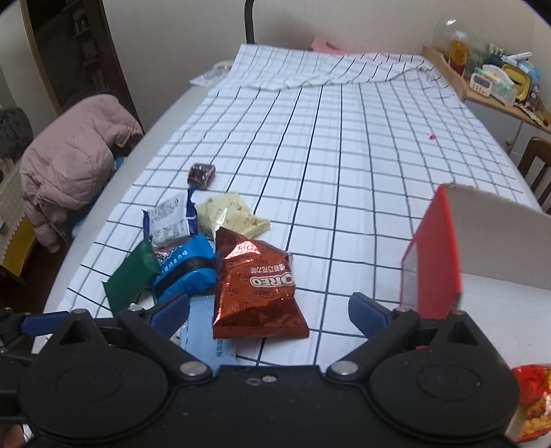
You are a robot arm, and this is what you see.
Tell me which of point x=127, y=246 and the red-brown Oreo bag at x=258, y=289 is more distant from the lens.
Point x=127, y=246
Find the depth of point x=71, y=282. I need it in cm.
About 26.5 cm
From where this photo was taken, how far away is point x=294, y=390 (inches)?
About 2.0 in
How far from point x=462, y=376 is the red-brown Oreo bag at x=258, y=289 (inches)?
About 6.4 in
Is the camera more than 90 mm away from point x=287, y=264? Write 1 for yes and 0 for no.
1
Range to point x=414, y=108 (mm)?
About 476 mm
